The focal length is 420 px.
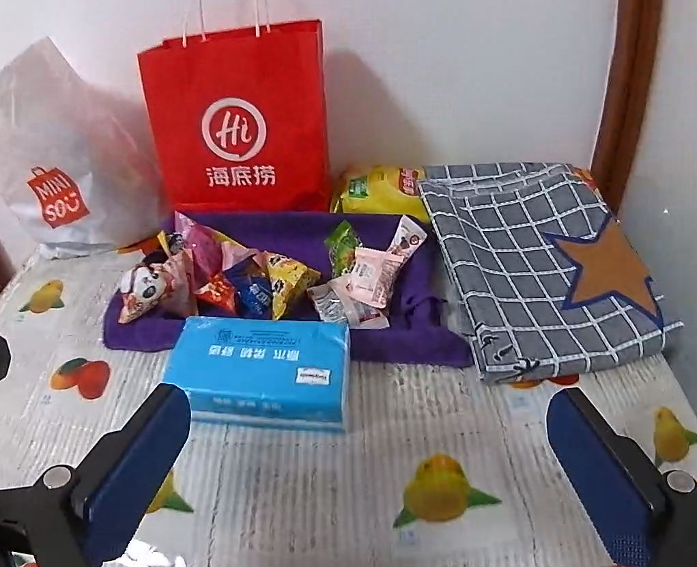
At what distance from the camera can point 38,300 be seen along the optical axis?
47.7 centimetres

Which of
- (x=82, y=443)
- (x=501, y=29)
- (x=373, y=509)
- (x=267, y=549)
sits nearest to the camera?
(x=267, y=549)

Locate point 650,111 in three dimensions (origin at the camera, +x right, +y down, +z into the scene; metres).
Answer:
(0.470, -0.267, 0.491)

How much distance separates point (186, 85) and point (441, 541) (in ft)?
1.761

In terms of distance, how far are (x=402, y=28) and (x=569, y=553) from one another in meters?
0.638

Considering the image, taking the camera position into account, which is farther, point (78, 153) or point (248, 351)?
point (78, 153)

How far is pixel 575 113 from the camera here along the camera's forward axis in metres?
0.581

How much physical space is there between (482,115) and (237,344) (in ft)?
1.637

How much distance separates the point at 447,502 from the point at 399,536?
0.048 m

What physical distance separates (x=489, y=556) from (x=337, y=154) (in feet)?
1.868

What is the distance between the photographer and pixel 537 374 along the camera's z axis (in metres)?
0.363

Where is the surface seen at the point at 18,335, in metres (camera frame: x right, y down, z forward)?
(-0.442, 0.074, 0.429)

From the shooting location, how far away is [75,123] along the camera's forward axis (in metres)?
0.423

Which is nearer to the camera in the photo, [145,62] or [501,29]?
[145,62]

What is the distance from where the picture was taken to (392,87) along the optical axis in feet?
1.863

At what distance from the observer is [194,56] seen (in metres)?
0.416

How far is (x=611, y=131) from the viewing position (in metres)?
0.563

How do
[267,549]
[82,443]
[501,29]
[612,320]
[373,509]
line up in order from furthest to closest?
1. [501,29]
2. [612,320]
3. [82,443]
4. [373,509]
5. [267,549]

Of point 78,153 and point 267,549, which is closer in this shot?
point 267,549

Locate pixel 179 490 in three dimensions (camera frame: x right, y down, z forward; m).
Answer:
(-0.144, 0.175, 0.303)

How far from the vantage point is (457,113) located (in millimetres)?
591

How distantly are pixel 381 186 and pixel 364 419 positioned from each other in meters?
0.338

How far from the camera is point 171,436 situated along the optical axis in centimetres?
10.0
